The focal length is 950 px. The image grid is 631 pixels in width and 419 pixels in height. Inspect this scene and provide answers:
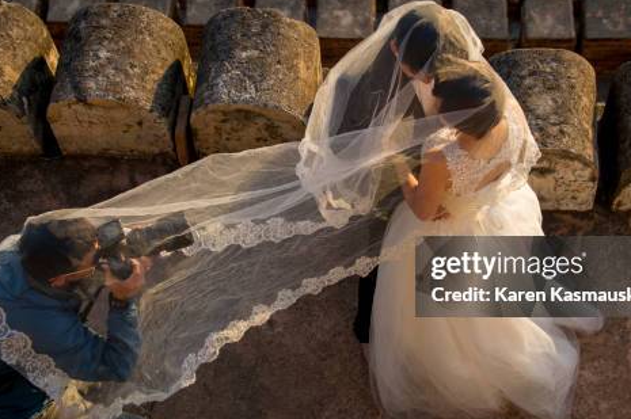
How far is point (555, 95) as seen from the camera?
12.1 feet

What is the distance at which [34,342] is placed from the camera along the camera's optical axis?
2.97m

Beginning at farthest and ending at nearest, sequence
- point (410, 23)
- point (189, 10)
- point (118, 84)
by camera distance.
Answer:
point (189, 10)
point (118, 84)
point (410, 23)

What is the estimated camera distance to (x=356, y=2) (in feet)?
16.5

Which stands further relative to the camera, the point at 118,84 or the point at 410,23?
the point at 118,84

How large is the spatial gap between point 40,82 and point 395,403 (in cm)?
199

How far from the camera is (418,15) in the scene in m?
3.23

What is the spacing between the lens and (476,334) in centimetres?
349

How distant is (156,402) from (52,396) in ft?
2.33

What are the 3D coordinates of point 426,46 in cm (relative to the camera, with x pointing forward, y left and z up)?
(318, -37, 55)

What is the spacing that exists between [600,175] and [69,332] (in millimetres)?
2216

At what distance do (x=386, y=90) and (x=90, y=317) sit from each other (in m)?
1.53

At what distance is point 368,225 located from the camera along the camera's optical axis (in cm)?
349

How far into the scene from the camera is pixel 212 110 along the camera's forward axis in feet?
12.5

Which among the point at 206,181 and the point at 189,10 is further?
the point at 189,10

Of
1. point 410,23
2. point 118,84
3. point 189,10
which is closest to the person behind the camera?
point 410,23

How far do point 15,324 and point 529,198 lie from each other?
1.87 meters

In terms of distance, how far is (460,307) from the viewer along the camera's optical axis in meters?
3.45

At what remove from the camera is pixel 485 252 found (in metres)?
3.47

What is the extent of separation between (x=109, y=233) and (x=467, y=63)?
1.31 metres

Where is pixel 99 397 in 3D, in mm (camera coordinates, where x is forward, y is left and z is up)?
(3306, 740, -647)

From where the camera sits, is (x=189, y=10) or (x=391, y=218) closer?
(x=391, y=218)

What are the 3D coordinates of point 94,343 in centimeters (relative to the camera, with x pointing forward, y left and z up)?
(305, 70, -43)
